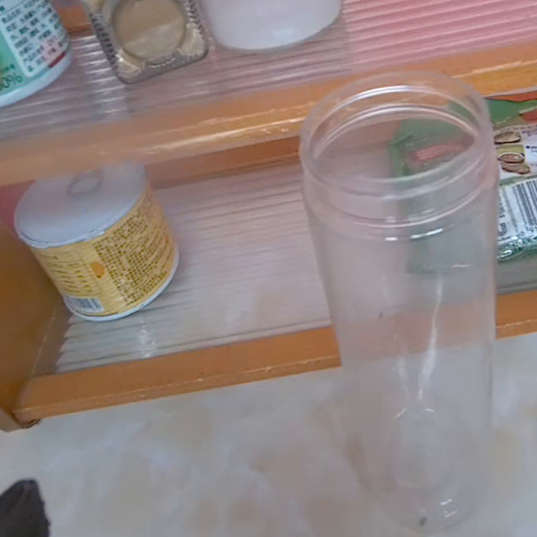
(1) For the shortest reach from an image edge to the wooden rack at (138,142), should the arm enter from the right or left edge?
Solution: left
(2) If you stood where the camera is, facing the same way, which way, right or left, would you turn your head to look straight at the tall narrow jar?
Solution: right
